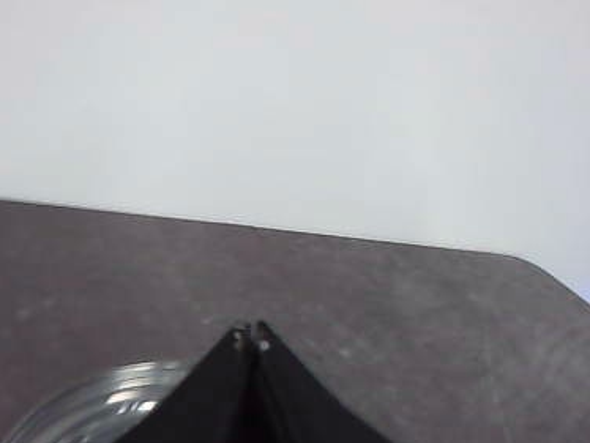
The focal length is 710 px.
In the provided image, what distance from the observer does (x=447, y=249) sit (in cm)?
119.7

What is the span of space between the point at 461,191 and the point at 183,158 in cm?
49.3

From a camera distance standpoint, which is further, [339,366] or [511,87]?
[511,87]

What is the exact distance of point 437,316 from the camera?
946 mm

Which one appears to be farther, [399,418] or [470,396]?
[470,396]

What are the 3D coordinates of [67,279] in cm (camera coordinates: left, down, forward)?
(22.9, 5.9, 71.0)

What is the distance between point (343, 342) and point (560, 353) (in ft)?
1.150

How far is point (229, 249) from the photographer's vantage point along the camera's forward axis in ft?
2.956

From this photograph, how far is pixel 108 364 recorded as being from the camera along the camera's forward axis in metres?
0.616

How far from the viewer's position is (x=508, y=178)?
3.965 feet

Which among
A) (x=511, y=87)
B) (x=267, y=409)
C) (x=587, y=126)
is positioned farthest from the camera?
(x=587, y=126)

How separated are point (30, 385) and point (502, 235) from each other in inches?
36.07

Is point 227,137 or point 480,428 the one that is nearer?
point 480,428

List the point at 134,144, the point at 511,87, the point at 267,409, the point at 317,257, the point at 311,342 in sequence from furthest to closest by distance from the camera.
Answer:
the point at 511,87, the point at 317,257, the point at 134,144, the point at 311,342, the point at 267,409

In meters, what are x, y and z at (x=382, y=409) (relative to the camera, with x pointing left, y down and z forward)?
(-0.084, 0.182, 0.706)

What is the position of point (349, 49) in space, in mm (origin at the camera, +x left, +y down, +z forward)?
(-71, -227, 943)

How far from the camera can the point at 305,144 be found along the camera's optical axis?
982 millimetres

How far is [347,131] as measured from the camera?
3.307ft

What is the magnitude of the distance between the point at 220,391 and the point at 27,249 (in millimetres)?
684

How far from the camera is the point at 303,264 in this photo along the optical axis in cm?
94.2

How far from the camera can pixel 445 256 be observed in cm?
116.0

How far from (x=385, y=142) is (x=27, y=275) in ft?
1.841

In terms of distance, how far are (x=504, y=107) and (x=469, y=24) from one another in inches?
6.70
